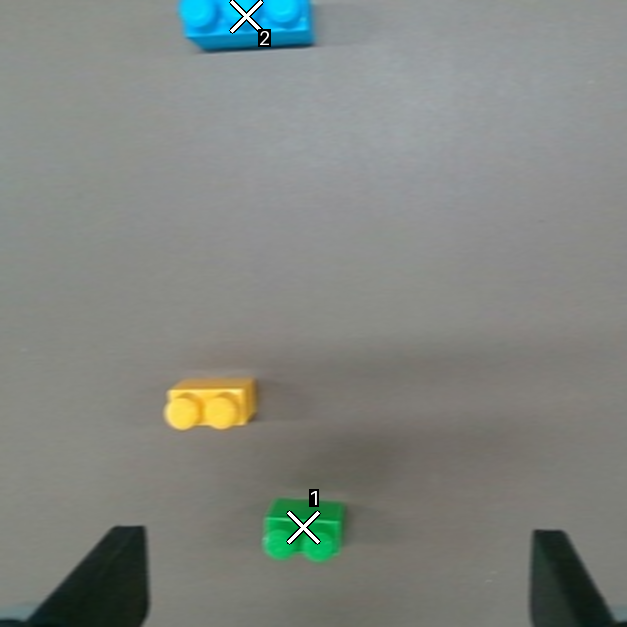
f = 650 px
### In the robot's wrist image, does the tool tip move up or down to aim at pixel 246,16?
up

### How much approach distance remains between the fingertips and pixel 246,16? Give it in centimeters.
33.6

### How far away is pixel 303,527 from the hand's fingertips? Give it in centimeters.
39.9

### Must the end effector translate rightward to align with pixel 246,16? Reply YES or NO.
NO.

